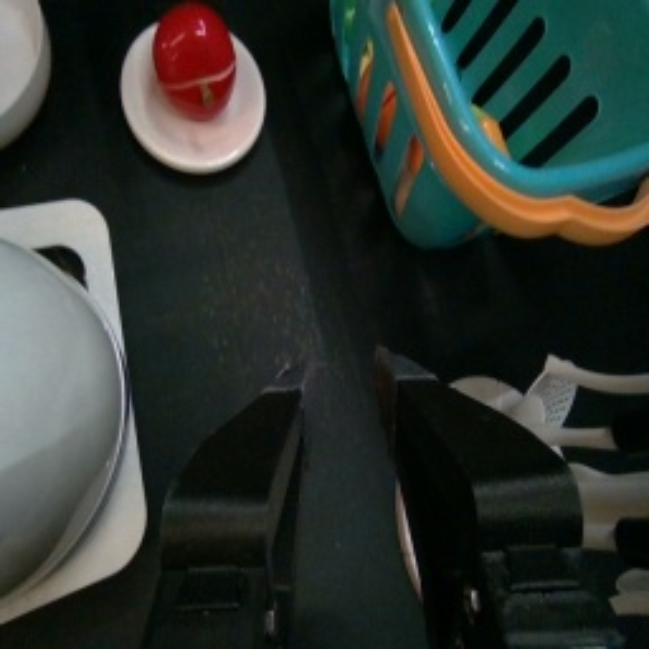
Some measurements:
Find the real distance, not the image one, between the spot at (376, 130) and the spot at (457, 237). Report lengths in cm. Use a full sentence.
A string stretched from the spot at (376, 130) to the spot at (457, 237) would measure 7.6 centimeters.
please estimate depth for the spot at (457, 237)
Report lengths in cm. Use a full sentence.
The distance between the lens and the spot at (457, 237) is 25.6 centimeters.
In this picture, how far from the camera is the spot at (54, 302) in cm? Use a full sentence.
The distance between the lens and the spot at (54, 302) is 16.9 centimeters.
Tell me if the spot at (239, 24) is nearer to the camera than 40 centimeters.
Yes
What is the distance between the camera and the spot at (485, 323) in cm? Use a full sentence.
The distance from the camera to the spot at (485, 323) is 29.9 centimeters.
camera distance: the spot at (115, 59) less than the spot at (128, 559)?
No
how far the spot at (54, 302) from the spot at (115, 59)
Report lengths in cm. Use a full sentence.
The segment joining the spot at (54, 302) and the spot at (115, 59) has a length of 17.6 centimeters.
